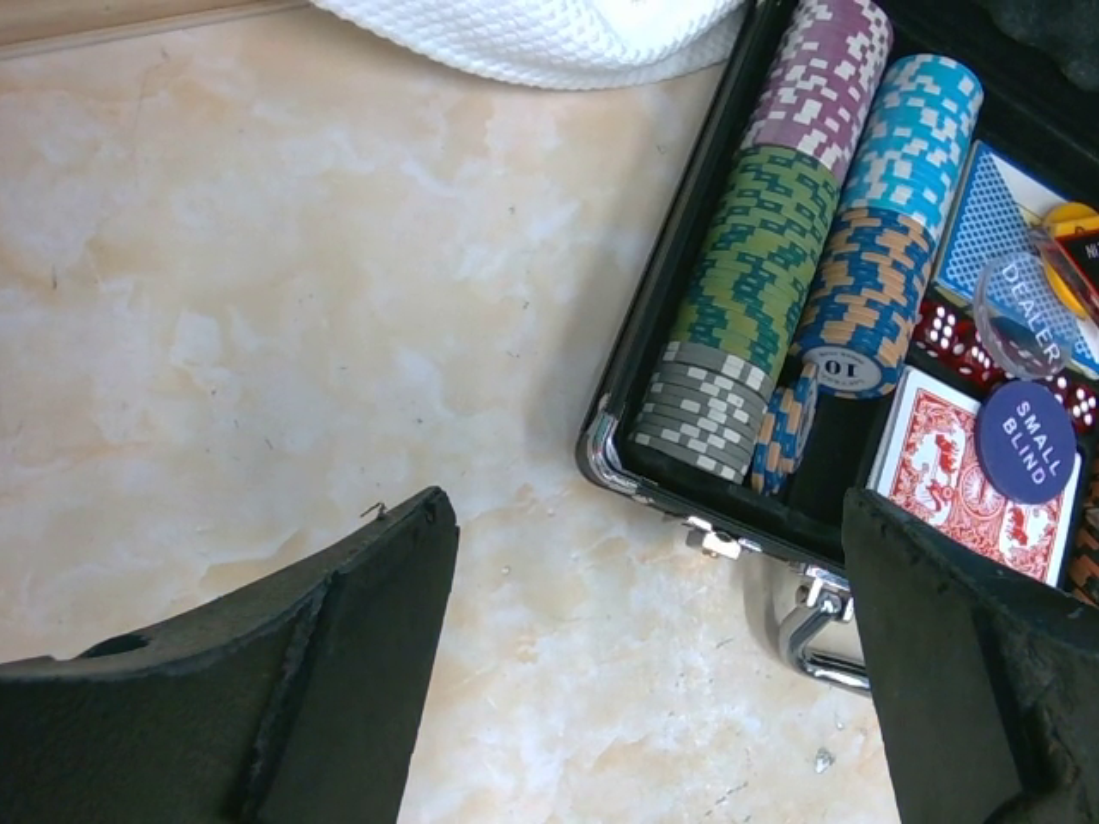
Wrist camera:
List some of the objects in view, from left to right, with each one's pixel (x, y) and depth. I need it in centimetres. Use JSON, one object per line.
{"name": "gray poker chip", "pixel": [680, 395], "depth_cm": 22.7}
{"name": "gray poker chip", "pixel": [720, 387], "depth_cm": 22.7}
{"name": "gray poker chip", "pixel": [720, 448], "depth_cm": 22.5}
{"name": "gray poker chip", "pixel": [735, 368], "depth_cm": 22.9}
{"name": "blue poker chip", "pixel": [806, 388], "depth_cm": 25.1}
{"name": "red playing card deck", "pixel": [926, 462], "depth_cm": 26.9}
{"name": "purple poker chip", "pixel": [1026, 438], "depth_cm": 28.1}

